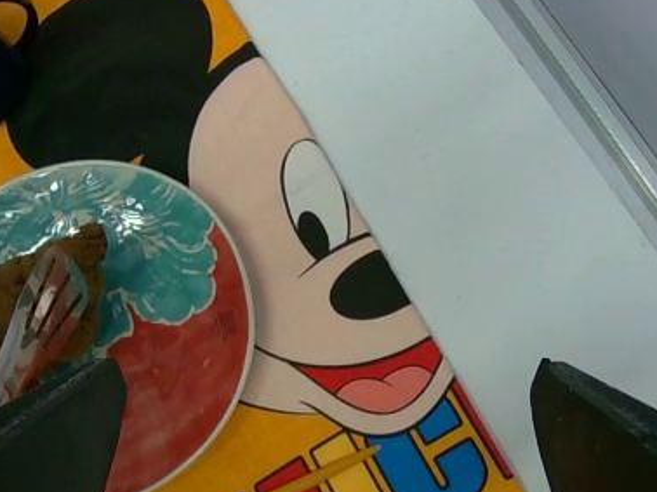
jaw tip to the plate at (176,306) distance: 0.30m
